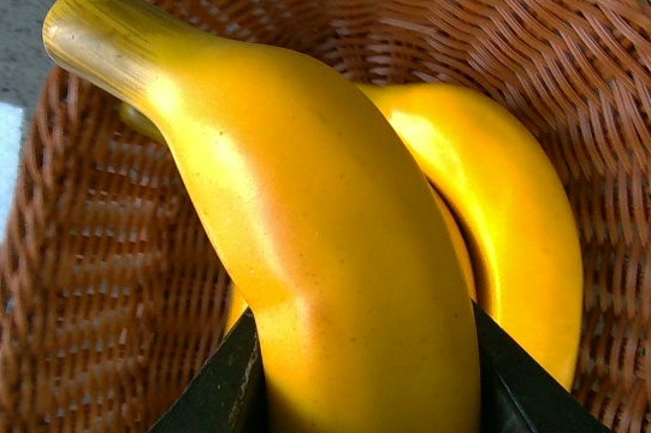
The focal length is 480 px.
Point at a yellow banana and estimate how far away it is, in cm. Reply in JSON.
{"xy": [486, 164], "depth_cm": 16.2}
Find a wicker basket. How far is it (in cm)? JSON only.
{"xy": [495, 0], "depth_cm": 17.1}
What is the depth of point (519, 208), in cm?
15.9
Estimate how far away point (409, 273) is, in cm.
6.9
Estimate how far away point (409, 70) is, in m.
0.20
